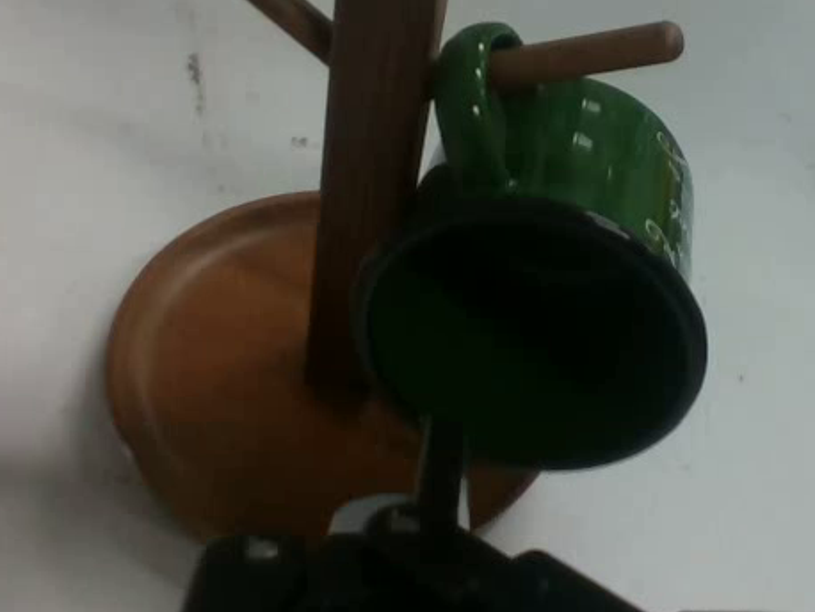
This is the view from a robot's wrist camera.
1. the green mug how wide
7.4 cm.
2. longest dimension the green mug
10.8 cm.
